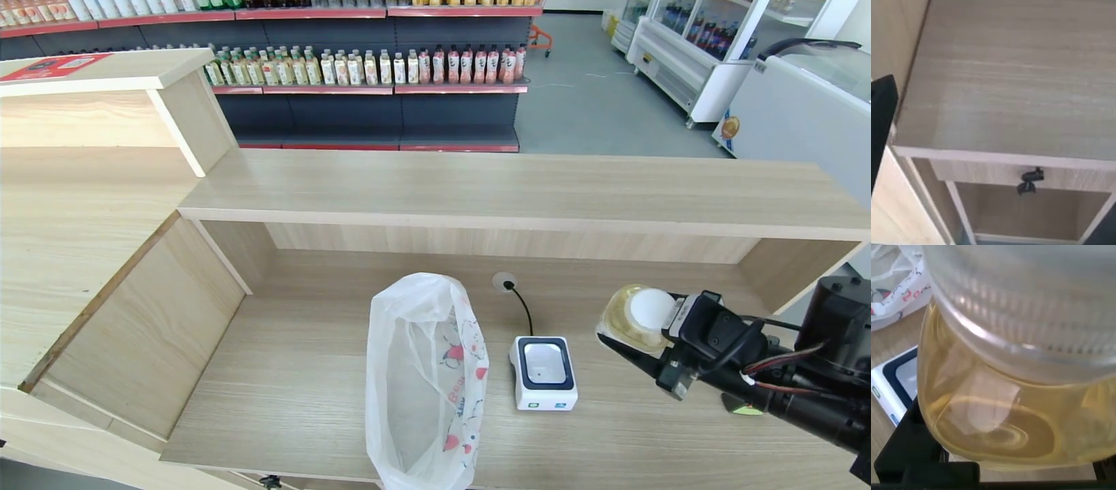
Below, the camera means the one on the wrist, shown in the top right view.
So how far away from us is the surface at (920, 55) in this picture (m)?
roughly 0.490 meters
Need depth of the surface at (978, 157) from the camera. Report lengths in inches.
roughly 17.0 inches
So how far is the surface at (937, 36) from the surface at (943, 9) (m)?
roughly 0.049 meters
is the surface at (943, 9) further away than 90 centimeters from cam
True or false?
false
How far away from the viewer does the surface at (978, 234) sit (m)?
roughly 0.929 meters
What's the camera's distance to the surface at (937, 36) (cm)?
roughly 50.6 centimeters
